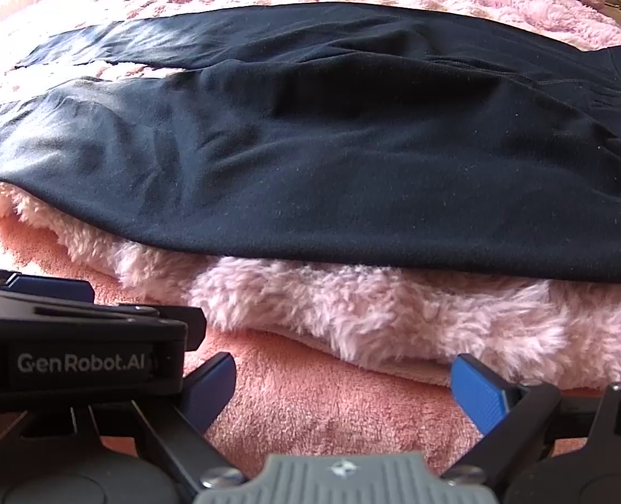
Input: The point at (559, 107) further away than the point at (55, 389)? Answer yes or no.
Output: yes
Input: Along the viewing direction, how far away is the point at (506, 463), in centimetres?
Output: 5.7 centimetres
Input: What depth would a depth sensor at the camera report for the point at (110, 85), in centimetres?
Output: 37.0 centimetres
Input: Looking at this photo, what's the depth of the point at (619, 52), in centimetres?
Output: 34.0 centimetres
Input: Please report the distance between the lens and the point at (541, 134). [centimetres]
Output: 22.3 centimetres
